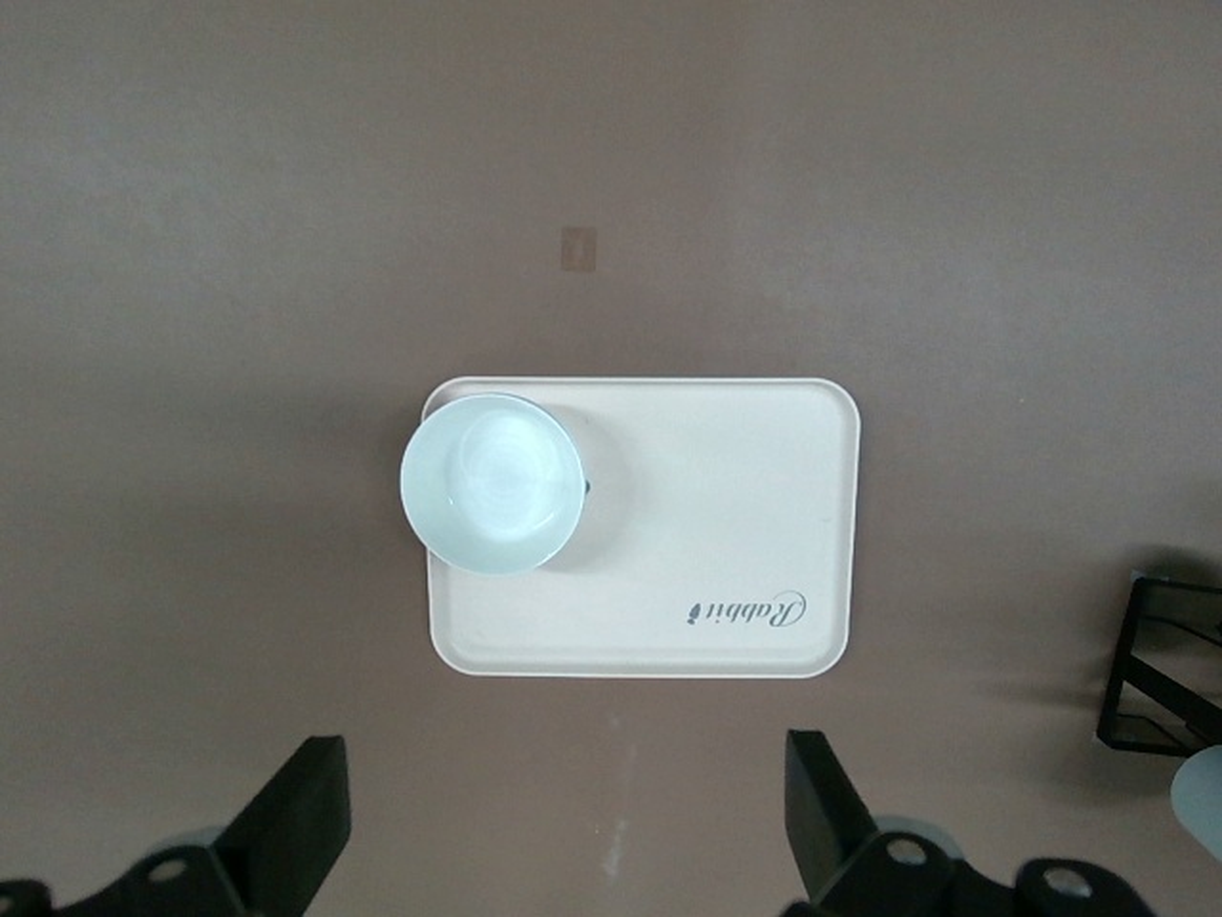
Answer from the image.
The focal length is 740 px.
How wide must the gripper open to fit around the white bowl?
Just about 11.8 centimetres.
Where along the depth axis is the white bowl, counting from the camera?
Around 51.4 centimetres.
